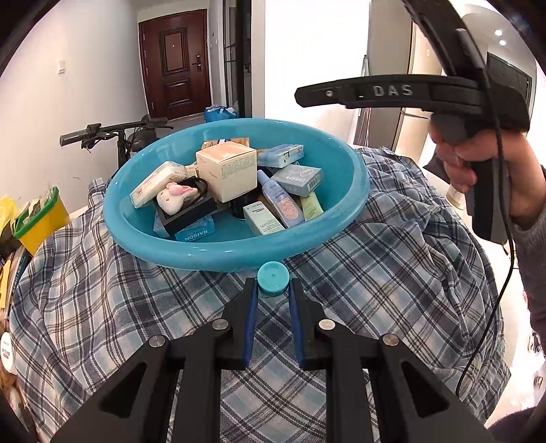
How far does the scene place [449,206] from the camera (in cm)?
34.6

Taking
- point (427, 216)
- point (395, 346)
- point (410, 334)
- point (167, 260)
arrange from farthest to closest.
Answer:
1. point (427, 216)
2. point (410, 334)
3. point (167, 260)
4. point (395, 346)

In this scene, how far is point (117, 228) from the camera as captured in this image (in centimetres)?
15.3

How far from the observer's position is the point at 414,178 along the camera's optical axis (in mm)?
420

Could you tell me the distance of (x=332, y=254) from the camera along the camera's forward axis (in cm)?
26.2

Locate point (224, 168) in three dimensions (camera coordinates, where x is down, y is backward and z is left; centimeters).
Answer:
(-7.1, -23.1, 5.6)

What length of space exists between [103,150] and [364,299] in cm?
178.0

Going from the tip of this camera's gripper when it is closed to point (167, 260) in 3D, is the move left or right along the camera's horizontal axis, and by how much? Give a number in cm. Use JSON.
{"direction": "left", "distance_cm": 7.5}

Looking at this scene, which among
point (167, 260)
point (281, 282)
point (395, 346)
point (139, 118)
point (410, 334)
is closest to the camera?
point (395, 346)

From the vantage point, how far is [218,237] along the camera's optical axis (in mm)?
278

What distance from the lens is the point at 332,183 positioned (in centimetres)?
28.4

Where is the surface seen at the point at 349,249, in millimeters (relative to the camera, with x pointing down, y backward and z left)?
(26, -268, -102)

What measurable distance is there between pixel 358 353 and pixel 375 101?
120 millimetres

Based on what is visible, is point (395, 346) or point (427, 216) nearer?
point (395, 346)

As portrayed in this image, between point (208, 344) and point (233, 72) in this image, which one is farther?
point (233, 72)

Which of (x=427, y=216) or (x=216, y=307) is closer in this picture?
(x=216, y=307)

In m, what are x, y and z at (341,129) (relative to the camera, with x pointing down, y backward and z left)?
(-0.940, -1.717, -0.630)

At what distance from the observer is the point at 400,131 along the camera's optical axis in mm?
1299

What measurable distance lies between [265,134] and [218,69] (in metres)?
3.061

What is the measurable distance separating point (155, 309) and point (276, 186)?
219mm

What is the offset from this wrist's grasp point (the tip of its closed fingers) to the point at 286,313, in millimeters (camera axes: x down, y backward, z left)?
(49, -69, -14)

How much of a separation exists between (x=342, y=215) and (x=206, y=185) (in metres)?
0.167

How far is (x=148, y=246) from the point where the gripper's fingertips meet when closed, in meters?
0.097

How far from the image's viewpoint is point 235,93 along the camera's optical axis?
214.1 cm

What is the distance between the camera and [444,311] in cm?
18.3

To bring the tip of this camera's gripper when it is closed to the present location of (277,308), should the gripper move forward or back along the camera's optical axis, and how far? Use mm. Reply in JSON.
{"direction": "forward", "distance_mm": 74}

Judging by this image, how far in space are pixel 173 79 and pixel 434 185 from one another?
4.051 meters
